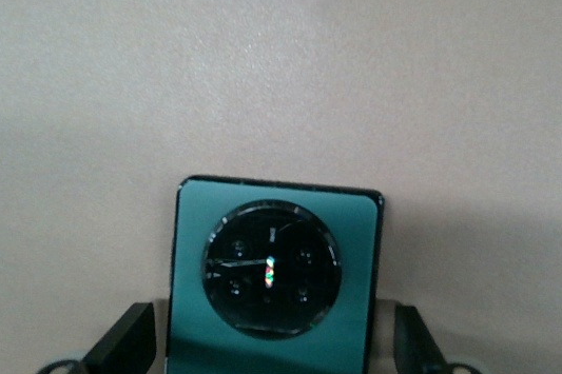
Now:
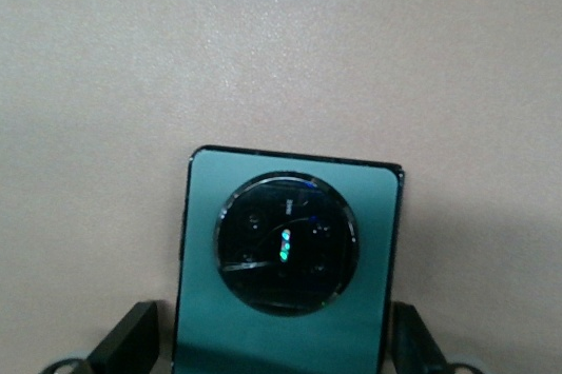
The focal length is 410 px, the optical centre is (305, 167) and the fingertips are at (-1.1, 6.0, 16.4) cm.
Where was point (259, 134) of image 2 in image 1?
[246, 162]
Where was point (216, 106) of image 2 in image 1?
[203, 136]
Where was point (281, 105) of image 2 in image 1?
[265, 134]
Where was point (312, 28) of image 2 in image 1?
[294, 60]
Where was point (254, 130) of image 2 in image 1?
[240, 158]
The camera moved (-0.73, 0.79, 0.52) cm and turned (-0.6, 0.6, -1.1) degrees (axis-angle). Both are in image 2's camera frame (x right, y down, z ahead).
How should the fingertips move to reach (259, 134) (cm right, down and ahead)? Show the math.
Match in image 1: (246, 162)
Lens distortion: small
With the camera's turn undone = (246, 162) rotated by (0.6, -0.6, 1.1) degrees = (242, 157)
Shift in y = 157 - 134 = 23 px
Pixels from centre = 157 - 167 = -10 px
Depth = (focal length * move down - pixels from centre * move ahead) / shift = (410 * 0.79 - (-10) * 0.52) / 23 = (323.9 - (-5.2)) / 23 = 329.1 / 23 = 14.3 cm
Right of the camera = (x - centre x) * depth / focal length = (259 - 305) * 14.3 / 410 = -1.6 cm
Down from the camera = (y - centre y) * depth / focal length = (134 - 167) * 14.3 / 410 = -1.2 cm
Offset = (right, down, depth) - fingertips = (-1.6, -1.2, 14.3) - (-1.1, 6.0, 16.4) = (-0.5, -7.2, -2.1) cm
If I closed now, would that point be between the fingertips? no
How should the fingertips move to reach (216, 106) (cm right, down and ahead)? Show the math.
Match in image 1: (203, 136)
Lens distortion: small
With the camera's turn undone = (203, 136) rotated by (0.6, -0.6, 1.1) degrees = (199, 130)
Shift in y = 130 - 106 = 24 px
Pixels from centre = 130 - 167 = -37 px
Depth = (focal length * move down - pixels from centre * move ahead) / shift = (410 * 0.79 - (-37) * 0.52) / 24 = (323.9 - (-19.24)) / 24 = 343.14 / 24 = 14.3 cm
Right of the camera = (x - centre x) * depth / focal length = (216 - 305) * 14.3 / 410 = -3.1 cm
Down from the camera = (y - centre y) * depth / focal length = (106 - 167) * 14.3 / 410 = -2.1 cm
Offset = (right, down, depth) - fingertips = (-3.1, -2.1, 14.3) - (-1.1, 6.0, 16.4) = (-2.0, -8.1, -2.1) cm
If I closed now, would that point be between the fingertips? no
